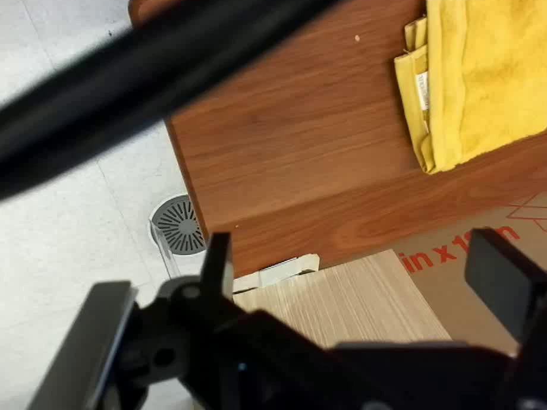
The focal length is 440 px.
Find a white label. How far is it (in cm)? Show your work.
Position in the image: (422, 78)
Edges: (421, 73), (423, 110)
Size in pixels = sqrt((423 - 421)^2 + (110 - 73)^2) = 37 px
True size: about 3.9 cm
Depth = focal length * true size / size in pixels = 440 * 3.9 / 37 = 46.4 cm
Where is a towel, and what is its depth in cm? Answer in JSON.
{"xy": [499, 22], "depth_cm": 43.9}
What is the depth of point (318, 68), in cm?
42.8
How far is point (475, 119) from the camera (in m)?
0.488
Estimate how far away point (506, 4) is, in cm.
43.2
